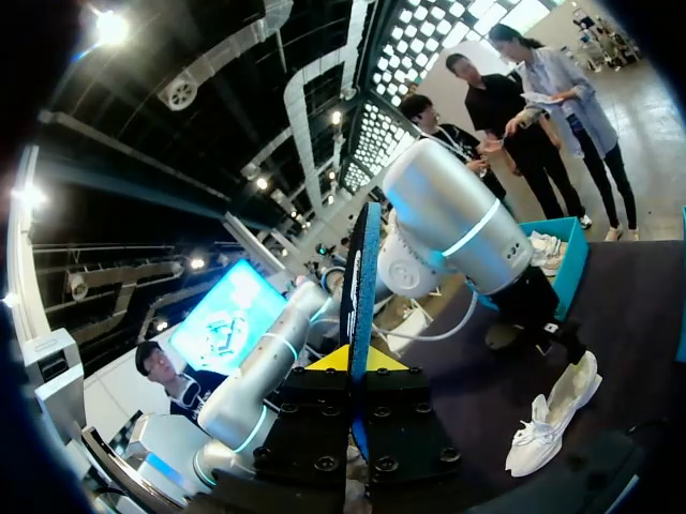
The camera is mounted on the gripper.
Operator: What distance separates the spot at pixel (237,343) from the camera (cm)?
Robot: 157.2 cm
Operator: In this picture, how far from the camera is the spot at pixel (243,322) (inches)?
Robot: 64.9 in
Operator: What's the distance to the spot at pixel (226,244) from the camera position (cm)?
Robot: 637.6 cm
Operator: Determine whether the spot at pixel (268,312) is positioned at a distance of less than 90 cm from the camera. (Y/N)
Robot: N
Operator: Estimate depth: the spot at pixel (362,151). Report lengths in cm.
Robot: 725.6 cm
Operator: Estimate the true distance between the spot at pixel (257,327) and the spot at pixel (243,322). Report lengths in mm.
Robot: 124 mm
